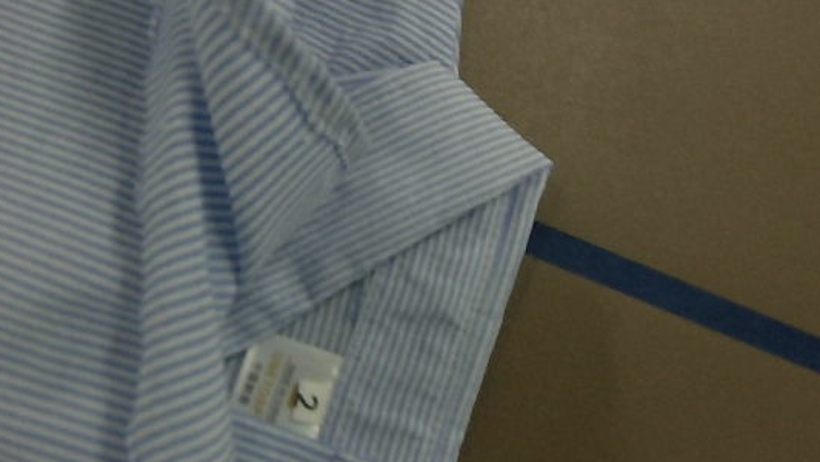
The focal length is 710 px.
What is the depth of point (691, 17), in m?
0.22
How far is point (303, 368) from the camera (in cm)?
17.9
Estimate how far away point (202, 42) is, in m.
0.16
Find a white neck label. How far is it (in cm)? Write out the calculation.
Pixel: (290, 390)
Edges: (240, 366), (332, 399)
Size in pixels = sqrt((332 - 240)^2 + (399 - 366)^2) = 98 px
True size ≈ 2.4 cm
Depth = focal length * true size / size in pixels = 710 * 2.4 / 98 = 17.4 cm
